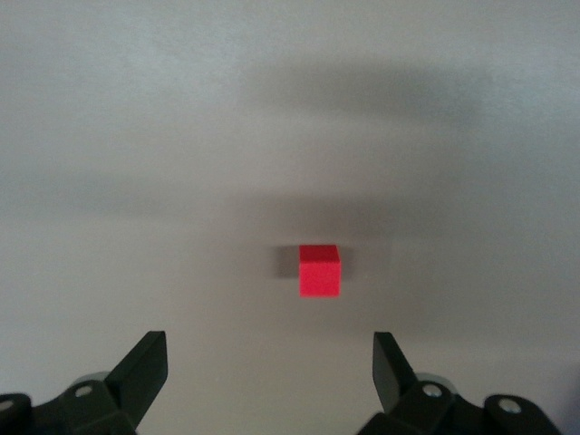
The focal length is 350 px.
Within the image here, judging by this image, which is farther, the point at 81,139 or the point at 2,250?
the point at 2,250

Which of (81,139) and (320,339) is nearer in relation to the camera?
(81,139)

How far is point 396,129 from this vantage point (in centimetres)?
27.7

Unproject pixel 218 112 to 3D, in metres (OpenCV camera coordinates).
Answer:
(-0.057, -0.084, 0.271)

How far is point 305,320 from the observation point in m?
0.34

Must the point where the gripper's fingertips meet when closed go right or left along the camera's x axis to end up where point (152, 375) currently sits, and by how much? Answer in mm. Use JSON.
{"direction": "left", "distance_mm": 44}

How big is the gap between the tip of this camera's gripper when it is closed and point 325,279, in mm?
125

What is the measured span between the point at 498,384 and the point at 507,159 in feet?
0.81

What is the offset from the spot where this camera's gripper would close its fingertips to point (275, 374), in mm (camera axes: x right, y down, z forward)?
(-8, 99, 204)

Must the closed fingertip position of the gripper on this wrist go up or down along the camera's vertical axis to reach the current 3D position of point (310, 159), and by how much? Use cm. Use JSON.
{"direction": "up", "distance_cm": 11.3}

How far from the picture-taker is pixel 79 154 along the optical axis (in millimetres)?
284

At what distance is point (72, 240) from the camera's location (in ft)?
1.03

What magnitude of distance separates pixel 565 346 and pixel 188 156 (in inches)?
16.14

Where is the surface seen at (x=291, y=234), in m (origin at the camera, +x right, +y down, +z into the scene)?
(-0.001, 0.011, 0.310)

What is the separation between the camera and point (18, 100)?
0.27 meters

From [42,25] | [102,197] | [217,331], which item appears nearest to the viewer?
[42,25]

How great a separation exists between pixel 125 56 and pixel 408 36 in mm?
208

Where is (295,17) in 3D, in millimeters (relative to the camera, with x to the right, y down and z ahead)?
(2, -144, 247)

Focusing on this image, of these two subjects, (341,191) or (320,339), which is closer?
(341,191)

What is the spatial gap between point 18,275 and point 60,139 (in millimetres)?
144

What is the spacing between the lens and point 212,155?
28.4 cm

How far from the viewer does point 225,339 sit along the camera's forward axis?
0.35 metres

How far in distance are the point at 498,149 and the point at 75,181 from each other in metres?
0.35

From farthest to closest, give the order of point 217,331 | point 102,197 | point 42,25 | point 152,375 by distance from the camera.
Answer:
point 217,331, point 102,197, point 42,25, point 152,375

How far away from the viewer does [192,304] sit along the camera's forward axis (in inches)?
13.23

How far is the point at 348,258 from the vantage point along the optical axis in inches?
12.54

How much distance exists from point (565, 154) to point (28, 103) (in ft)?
1.41
